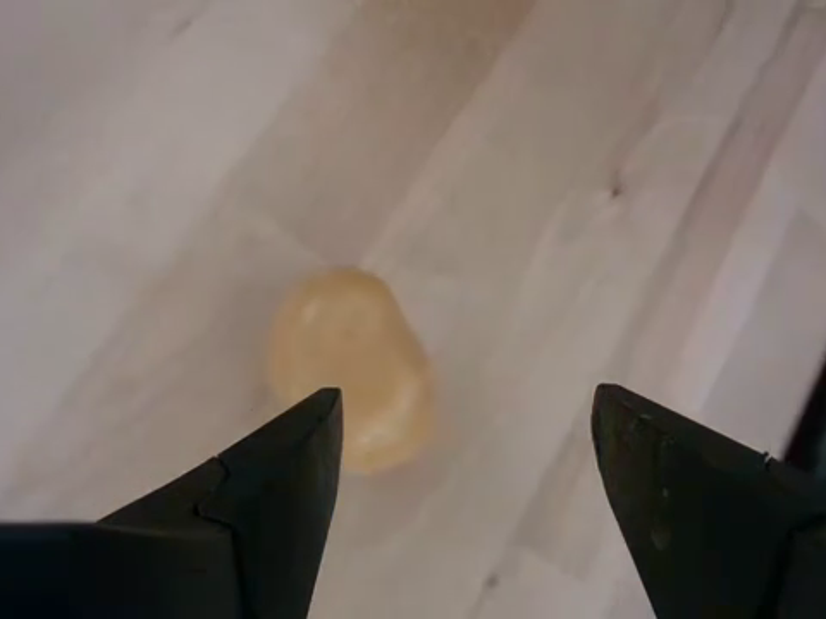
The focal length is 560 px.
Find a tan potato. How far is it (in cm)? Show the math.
Location: (343, 343)
Opposite edges: (301, 284), (399, 463)
Size in the image = sqrt((399 - 301)**2 + (463 - 284)**2) = 204 px
Actual size ~ 5.5 cm
Distance from the camera = focal length * actual size / size in the image = 560 * 5.5 / 204 = 15.1 cm
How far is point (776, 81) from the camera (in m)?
0.237
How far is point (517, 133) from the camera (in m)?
0.196
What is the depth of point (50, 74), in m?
0.152
